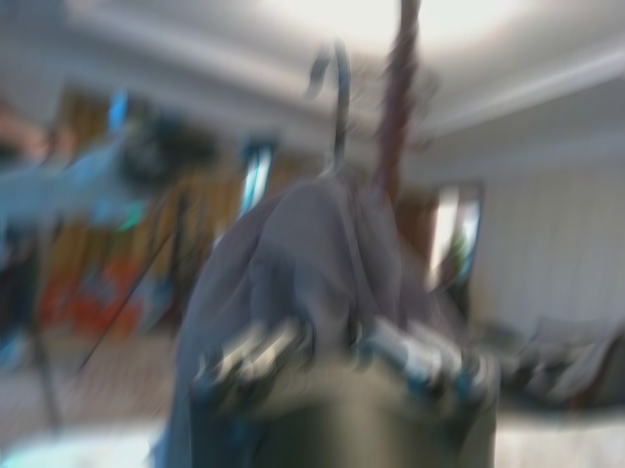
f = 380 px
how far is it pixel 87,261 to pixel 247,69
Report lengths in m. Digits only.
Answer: 2.71
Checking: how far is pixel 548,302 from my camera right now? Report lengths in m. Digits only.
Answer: 3.65
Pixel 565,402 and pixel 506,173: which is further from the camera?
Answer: pixel 506,173
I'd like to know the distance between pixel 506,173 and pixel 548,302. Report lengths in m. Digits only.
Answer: 1.53
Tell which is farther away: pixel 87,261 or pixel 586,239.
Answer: pixel 87,261
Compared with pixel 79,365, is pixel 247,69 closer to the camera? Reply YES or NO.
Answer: NO.
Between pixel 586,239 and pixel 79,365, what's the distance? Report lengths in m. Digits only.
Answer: 4.21
